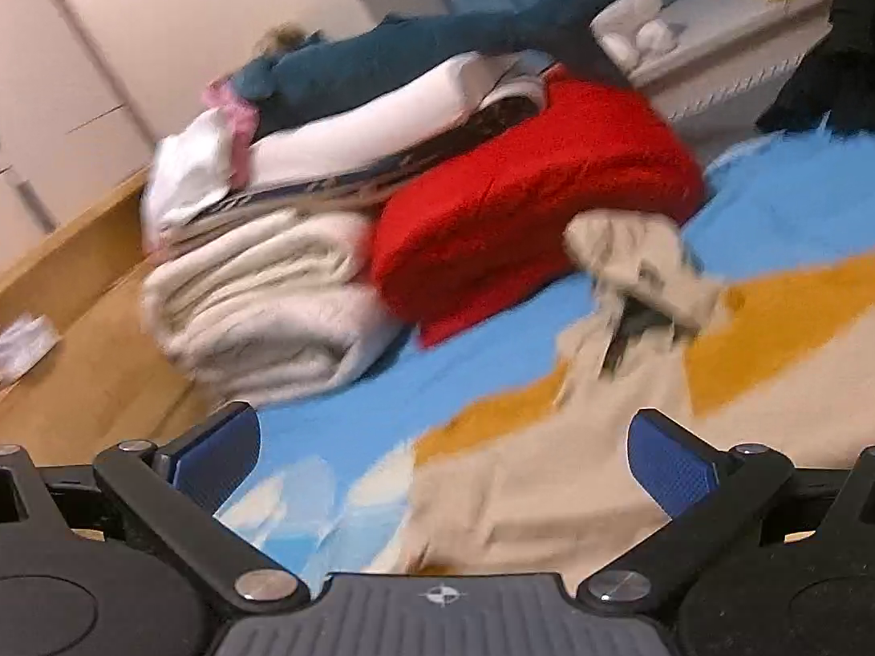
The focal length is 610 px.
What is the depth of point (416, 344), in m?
1.150
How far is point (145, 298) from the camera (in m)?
1.329
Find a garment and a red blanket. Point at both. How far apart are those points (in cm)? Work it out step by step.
Garment: at (804, 363), depth ~ 51.4 cm
Red blanket: at (470, 236), depth ~ 97.6 cm
Offset across the image ~ 34.1 cm
Depth offset = 97.6 - 51.4 = 46.2 cm
Total distance = sqrt(offset across the image**2 + depth offset**2) = sqrt(34.1**2 + 46.2**2) = 57.4 cm
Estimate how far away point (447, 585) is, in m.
0.058
